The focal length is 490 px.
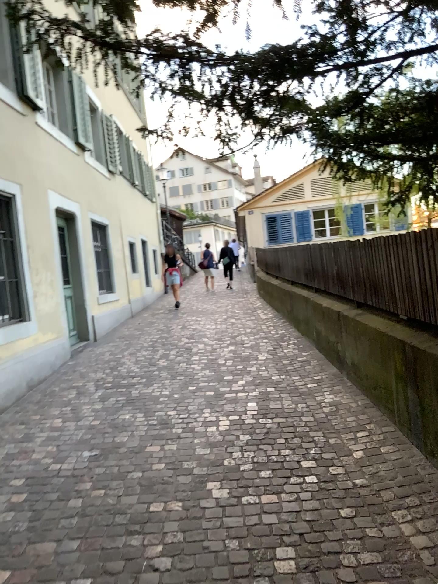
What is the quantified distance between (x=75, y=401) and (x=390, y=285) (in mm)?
3119

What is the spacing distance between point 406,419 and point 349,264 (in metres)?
1.63

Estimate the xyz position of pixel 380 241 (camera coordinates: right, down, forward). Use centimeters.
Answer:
(122, -33, 362)

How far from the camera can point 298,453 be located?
129 inches

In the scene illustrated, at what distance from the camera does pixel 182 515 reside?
2.64m

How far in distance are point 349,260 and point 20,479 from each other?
10.5ft

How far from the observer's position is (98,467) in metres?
3.30

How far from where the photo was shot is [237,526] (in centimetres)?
251

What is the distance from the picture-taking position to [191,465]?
324cm

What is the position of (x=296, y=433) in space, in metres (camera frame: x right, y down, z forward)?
(0.59, 1.10, 3.62)

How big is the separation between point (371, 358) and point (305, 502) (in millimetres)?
1615

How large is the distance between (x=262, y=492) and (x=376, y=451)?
869 millimetres

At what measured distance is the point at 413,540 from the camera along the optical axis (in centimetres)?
229

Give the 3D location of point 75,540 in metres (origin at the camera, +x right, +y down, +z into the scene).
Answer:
(-0.73, 1.31, 2.49)

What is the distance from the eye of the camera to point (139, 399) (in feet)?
15.5

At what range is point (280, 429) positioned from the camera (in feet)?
12.3

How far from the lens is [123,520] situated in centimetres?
265
